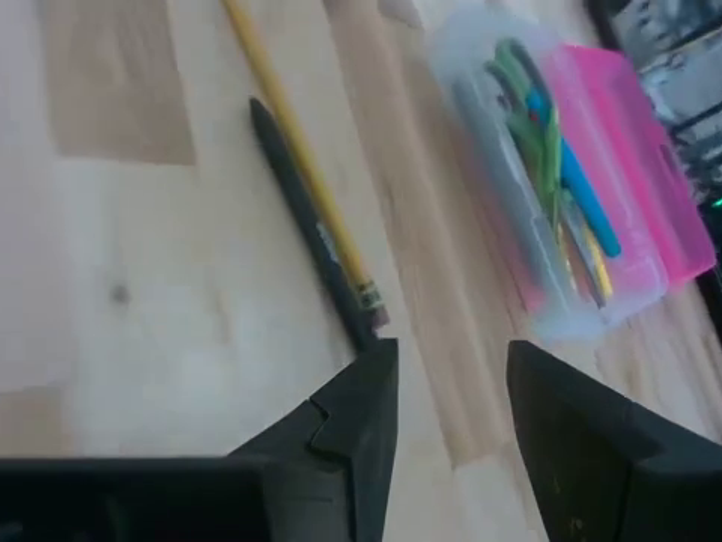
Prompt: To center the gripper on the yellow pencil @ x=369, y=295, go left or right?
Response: Left, judging by the image.

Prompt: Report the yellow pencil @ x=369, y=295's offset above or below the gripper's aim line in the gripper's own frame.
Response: Move the gripper 30 millimetres down.

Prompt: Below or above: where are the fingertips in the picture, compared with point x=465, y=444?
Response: The fingertips appear above point x=465, y=444 in the picture.

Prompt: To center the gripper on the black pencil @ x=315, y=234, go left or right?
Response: Left, judging by the image.

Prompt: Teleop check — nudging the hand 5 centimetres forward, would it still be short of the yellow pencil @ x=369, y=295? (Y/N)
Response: Y

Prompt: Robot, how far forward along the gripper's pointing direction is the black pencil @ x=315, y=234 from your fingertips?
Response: About 107 millimetres, forward only.

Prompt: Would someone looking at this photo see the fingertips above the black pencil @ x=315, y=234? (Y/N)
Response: N.

